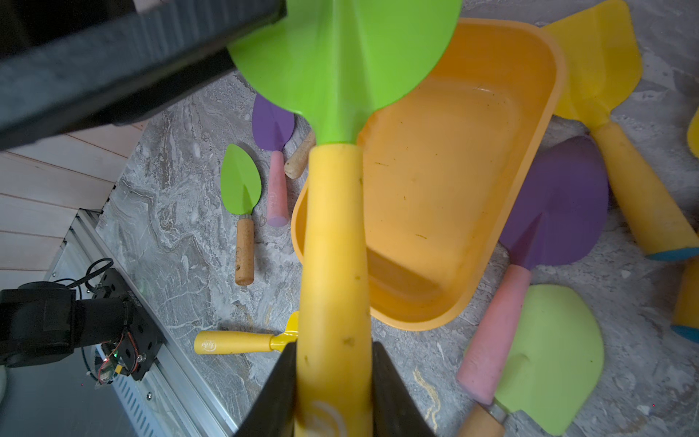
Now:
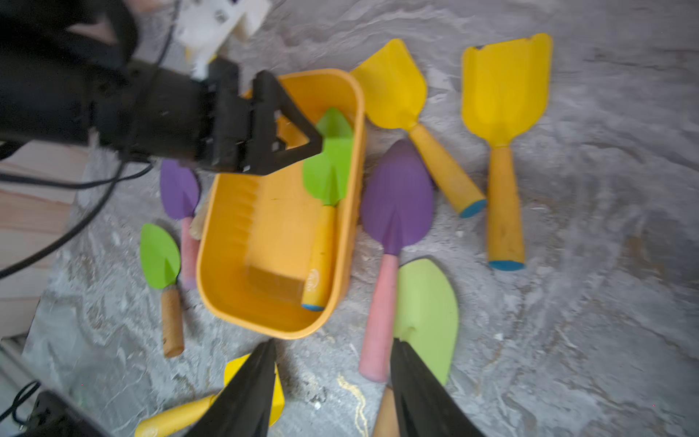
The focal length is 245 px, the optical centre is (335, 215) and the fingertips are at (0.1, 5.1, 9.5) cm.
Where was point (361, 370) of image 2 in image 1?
[460, 380]
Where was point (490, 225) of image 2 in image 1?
[690, 280]
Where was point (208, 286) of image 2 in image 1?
[299, 234]
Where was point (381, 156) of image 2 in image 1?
[544, 150]
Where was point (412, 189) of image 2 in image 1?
[580, 202]
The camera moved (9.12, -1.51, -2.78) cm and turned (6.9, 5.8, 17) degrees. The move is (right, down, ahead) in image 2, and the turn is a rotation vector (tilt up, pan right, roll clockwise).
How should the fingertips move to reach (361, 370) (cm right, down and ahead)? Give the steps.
Match in image 1: (460, 380)
Lens distortion: small
With the camera's turn undone = (460, 380) rotated by (-6.9, -5.8, -17) degrees = (486, 372)
Parallax in x = 486 - 361 = 125 px
Pixels from centre = 486 - 335 = 151 px
Depth = (focal length * move right - pixels from centre * move ahead) / parallax = (245 * 9.12 - 151 * (-2.78)) / 125 = (2234.4 - (-419.78)) / 125 = 2654.18 / 125 = 21.2 cm
Right of the camera ~ 2.2 cm
Down from the camera ~ 12.6 cm
Offset = (right, down, depth) - fingertips = (2.2, 12.6, 21.2) - (0.1, 5.1, 9.5) = (2.1, 7.5, 11.7) cm
If I closed now, would that point be between the fingertips? no
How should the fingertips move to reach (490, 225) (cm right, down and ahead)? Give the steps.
Match in image 1: (690, 280)
Lens distortion: small
With the camera's turn undone = (690, 280) rotated by (-6.9, -5.8, -17) degrees = (633, 209)
Parallax in x = 633 - 490 = 143 px
Pixels from centre = 633 - 335 = 298 px
Depth = (focal length * move right - pixels from centre * move ahead) / parallax = (245 * 9.12 - 298 * (-2.78)) / 143 = (2234.4 - (-828.44)) / 143 = 3062.84 / 143 = 21.4 cm
Right of the camera ~ 13.7 cm
Down from the camera ~ 0.8 cm
Offset = (right, down, depth) - fingertips = (13.7, 0.8, 21.4) - (0.1, 5.1, 9.5) = (13.6, -4.3, 11.9) cm
If I closed now, would that point be between the fingertips? no
